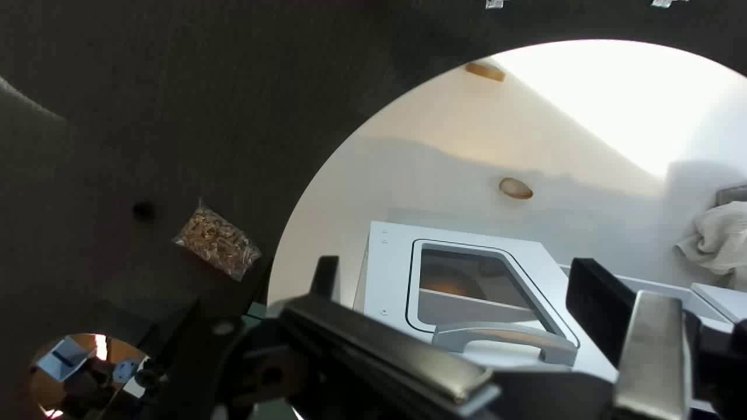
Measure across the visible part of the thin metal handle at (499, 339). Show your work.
Physical size: about 12.5 cm
Endpoints: (434, 331), (576, 349)
Size in the image = sqrt((576 - 434)^2 + (349 - 331)^2) = 143 px
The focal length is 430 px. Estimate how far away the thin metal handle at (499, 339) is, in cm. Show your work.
Depth = focal length * physical size / size in the image = 430 * 12.5 / 143 = 37.6 cm
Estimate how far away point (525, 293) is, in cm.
49.1
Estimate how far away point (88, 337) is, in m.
1.285
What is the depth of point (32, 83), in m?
1.303
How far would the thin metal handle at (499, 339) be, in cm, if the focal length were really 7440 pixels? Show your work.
Depth = focal length * physical size / size in the image = 7440 * 12.5 / 143 = 650.3 cm
